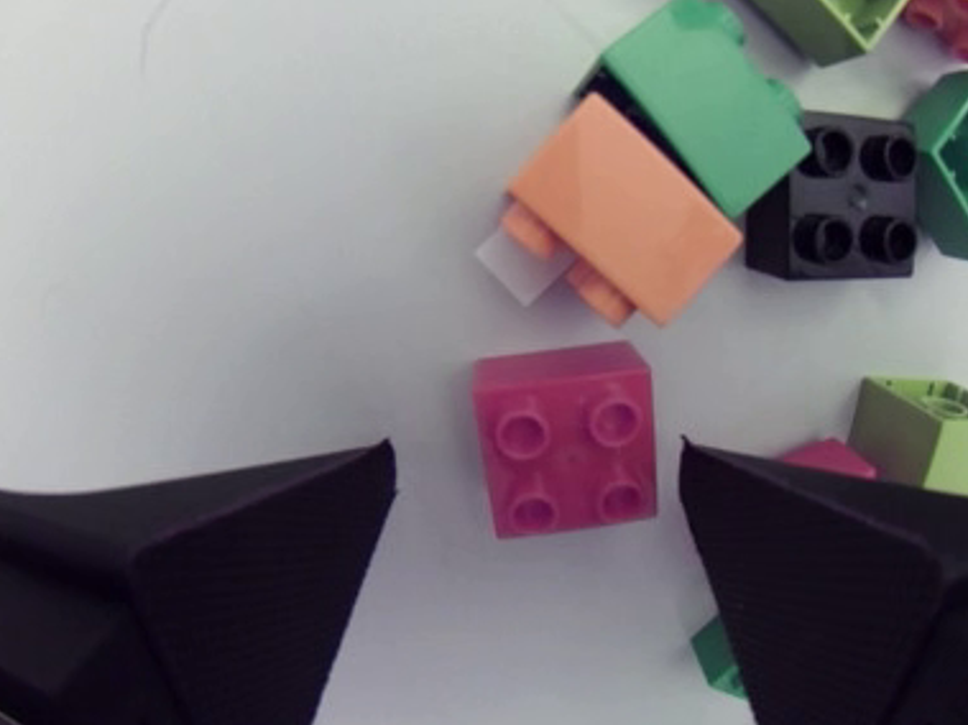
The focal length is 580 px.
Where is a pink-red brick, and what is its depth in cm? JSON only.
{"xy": [565, 432], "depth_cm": 10.0}
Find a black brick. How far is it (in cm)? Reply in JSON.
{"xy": [841, 197], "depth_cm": 9.7}
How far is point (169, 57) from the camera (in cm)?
10.0
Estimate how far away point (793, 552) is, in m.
0.064
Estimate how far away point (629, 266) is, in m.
0.083
